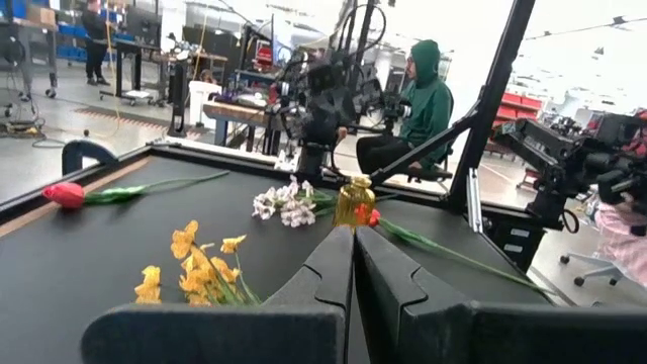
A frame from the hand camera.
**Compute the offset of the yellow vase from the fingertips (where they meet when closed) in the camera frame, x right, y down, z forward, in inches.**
(1.5, 0.2, 15.7)

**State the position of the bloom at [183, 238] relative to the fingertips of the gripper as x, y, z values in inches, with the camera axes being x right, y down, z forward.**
(-5.6, 1.2, 7.6)

